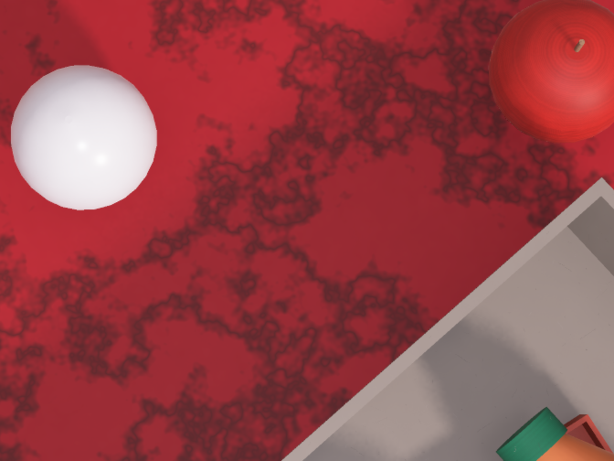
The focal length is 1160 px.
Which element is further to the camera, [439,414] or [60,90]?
[439,414]

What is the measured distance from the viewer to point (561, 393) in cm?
54.5

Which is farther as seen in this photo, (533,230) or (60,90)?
(533,230)

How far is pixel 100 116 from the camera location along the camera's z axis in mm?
506

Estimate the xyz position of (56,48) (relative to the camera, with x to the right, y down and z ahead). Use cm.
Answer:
(-12.6, -9.1, 57.8)

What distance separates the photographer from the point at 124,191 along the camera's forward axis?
0.528m

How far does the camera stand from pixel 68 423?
0.548 m

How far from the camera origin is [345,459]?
0.541m

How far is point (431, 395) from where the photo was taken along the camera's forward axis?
1.789 feet

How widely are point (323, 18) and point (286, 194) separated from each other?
0.091 metres

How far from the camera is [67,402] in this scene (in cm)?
55.0

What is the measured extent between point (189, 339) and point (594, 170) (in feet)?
0.694

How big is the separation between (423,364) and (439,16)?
17.3 centimetres

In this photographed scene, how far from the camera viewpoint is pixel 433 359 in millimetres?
548

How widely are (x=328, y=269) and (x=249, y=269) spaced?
0.124 ft

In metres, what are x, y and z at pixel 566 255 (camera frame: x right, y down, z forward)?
(0.124, 0.012, 0.555)

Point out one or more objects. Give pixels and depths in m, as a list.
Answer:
- ball (83,137): 0.503 m
